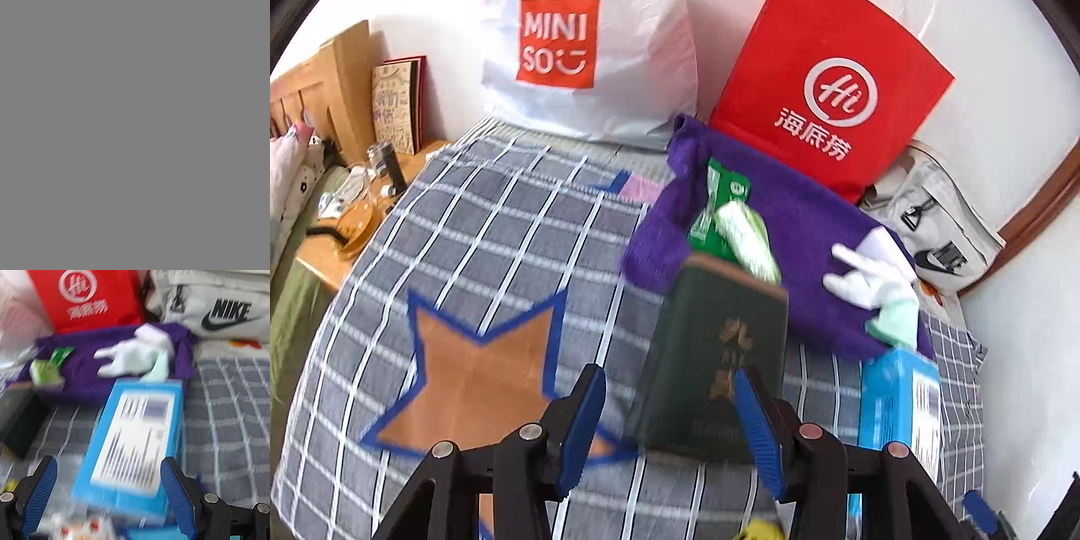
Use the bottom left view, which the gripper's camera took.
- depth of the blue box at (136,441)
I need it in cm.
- Around 18.9 centimetres.
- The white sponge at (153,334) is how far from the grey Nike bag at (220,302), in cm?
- Roughly 16.6 centimetres in a straight line.
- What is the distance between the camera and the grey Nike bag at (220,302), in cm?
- I'd say 32.3 centimetres.
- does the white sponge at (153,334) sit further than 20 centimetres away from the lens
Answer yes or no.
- yes
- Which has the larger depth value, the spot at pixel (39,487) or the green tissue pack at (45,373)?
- That's the green tissue pack at (45,373).
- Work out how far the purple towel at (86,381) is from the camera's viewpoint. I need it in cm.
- I'd say 35.0 centimetres.
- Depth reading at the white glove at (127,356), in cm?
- Somewhere near 30.9 centimetres.
